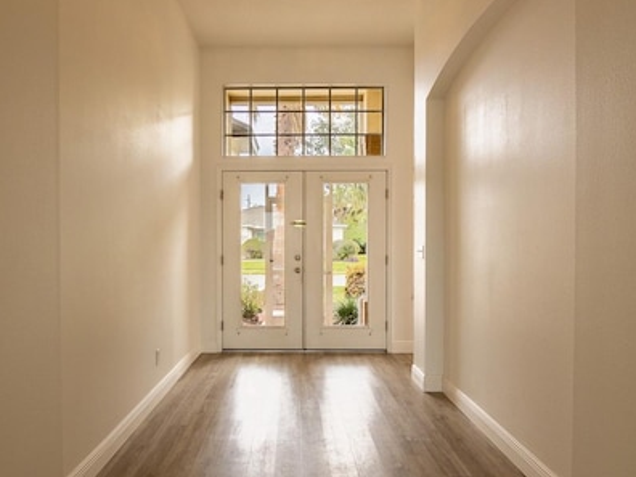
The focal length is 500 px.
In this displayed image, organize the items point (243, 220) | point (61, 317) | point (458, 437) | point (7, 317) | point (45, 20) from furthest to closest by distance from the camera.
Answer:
point (243, 220), point (458, 437), point (61, 317), point (45, 20), point (7, 317)

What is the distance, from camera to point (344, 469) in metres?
2.73

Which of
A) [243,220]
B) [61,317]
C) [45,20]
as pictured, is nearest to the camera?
[45,20]

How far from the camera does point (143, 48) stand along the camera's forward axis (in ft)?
11.8

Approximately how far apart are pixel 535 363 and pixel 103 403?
239cm

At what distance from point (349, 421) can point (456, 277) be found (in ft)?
4.74

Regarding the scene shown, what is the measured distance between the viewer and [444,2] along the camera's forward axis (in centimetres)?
397

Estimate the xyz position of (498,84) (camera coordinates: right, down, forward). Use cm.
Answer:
(112, -96, 323)

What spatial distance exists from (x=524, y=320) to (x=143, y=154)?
8.99 ft

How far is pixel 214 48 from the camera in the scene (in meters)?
5.82

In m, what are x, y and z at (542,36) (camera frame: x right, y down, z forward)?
(1.14, -1.04, 2.68)

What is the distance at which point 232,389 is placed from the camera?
4.24 metres

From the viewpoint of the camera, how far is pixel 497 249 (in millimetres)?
3245

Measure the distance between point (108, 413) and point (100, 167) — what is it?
1.43 m

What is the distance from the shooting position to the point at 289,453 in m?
2.91

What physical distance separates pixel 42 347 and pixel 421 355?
3385 millimetres

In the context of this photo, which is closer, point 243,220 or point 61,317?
point 61,317

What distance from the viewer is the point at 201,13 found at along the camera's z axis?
4971 millimetres

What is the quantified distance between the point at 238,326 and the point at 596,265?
444 cm

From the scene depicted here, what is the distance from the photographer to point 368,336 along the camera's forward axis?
588cm

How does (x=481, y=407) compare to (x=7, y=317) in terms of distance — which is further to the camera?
(x=481, y=407)

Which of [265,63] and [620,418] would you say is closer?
[620,418]

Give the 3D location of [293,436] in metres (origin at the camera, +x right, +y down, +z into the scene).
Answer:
(-0.17, 1.29, 3.20)
